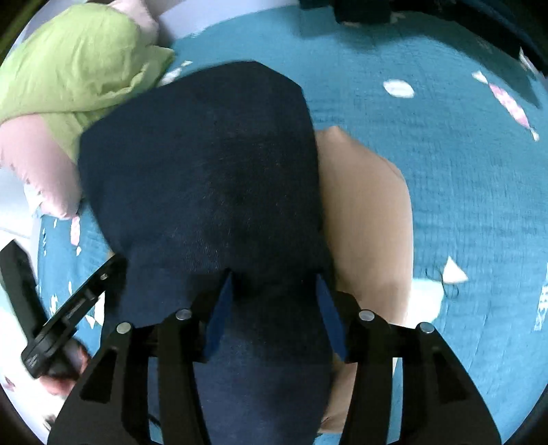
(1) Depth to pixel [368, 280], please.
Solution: approx. 4.6 inches
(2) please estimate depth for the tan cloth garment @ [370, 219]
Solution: approx. 4.7 inches
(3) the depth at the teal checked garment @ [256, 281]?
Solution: can't see any teal checked garment
